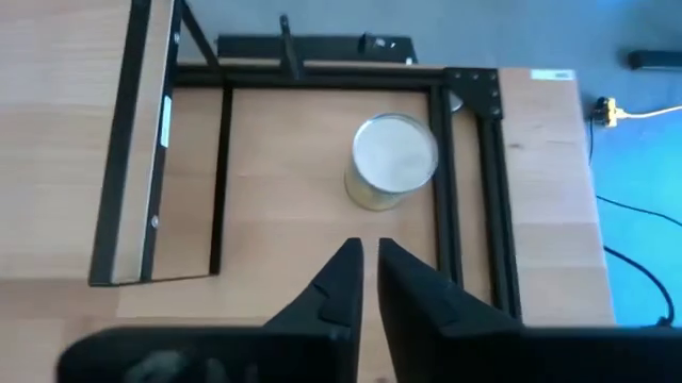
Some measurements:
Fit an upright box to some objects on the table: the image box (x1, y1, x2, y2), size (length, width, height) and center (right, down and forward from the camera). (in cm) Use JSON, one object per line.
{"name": "white tin can", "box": [344, 114, 438, 211], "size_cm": [7.1, 6.9, 9.4], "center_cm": [4.1, -2.0, 32.4]}

